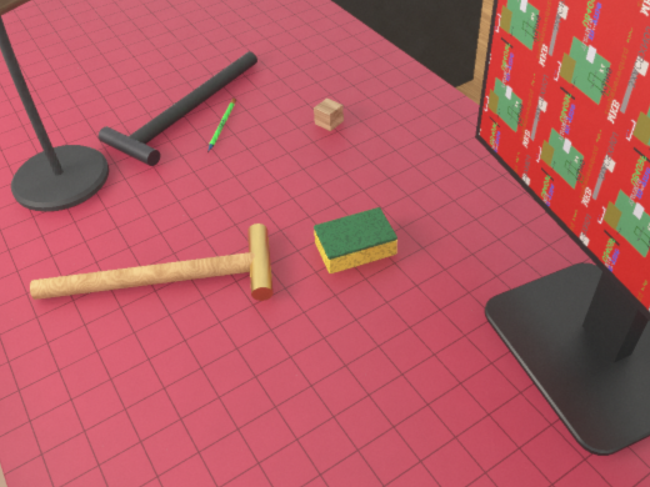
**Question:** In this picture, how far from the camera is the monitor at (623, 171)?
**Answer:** 0.60 metres.

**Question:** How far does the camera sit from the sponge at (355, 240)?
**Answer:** 0.85 metres.

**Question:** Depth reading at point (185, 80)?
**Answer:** 1.18 metres.

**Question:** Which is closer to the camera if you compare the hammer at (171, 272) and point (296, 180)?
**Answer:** The hammer at (171, 272).

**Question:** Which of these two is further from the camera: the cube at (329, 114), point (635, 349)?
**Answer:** The cube at (329, 114).

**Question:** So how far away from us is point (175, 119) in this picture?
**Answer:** 1.08 metres.

